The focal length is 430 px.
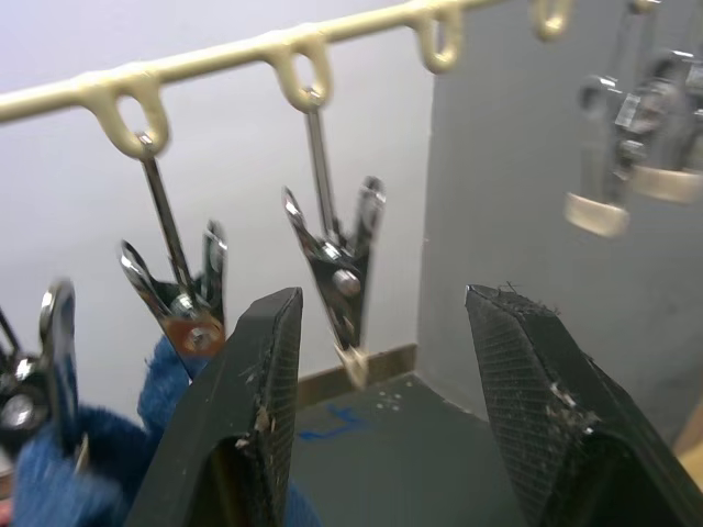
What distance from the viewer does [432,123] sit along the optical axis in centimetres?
89.4

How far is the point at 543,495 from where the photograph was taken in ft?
0.221

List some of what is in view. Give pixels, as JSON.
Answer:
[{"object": "bare clip", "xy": [335, 276]}]

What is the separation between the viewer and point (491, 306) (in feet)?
0.297

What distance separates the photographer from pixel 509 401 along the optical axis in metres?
0.080

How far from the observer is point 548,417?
65 mm

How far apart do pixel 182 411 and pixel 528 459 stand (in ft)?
0.189

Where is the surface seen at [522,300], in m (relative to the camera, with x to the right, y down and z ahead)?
(0.036, 0.008, 0.089)

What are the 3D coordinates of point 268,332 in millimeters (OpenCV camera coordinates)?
(-14, 13, 78)

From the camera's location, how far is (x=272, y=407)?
0.067m

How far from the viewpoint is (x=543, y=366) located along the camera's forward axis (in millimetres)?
68

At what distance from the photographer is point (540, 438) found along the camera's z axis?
0.220ft

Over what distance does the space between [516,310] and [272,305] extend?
0.160ft

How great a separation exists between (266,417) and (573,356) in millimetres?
50
